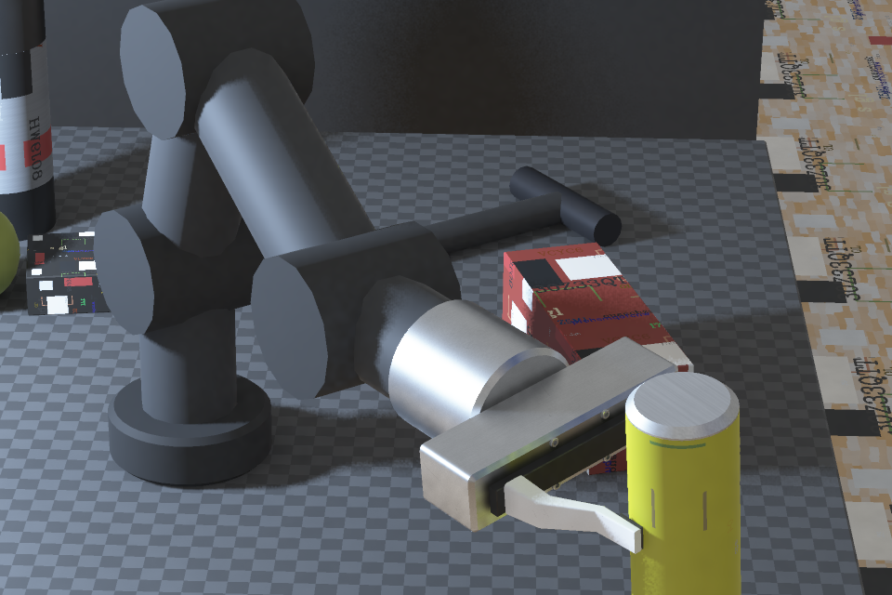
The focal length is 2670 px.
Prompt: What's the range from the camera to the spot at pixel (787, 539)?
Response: ~164 cm

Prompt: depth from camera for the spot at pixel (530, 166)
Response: ~210 cm

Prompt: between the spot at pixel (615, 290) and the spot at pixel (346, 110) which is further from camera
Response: The spot at pixel (346, 110)

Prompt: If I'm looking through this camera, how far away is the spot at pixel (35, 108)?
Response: ~199 cm

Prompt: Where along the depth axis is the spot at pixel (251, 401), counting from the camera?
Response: ~172 cm

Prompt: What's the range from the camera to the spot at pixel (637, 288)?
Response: ~196 cm

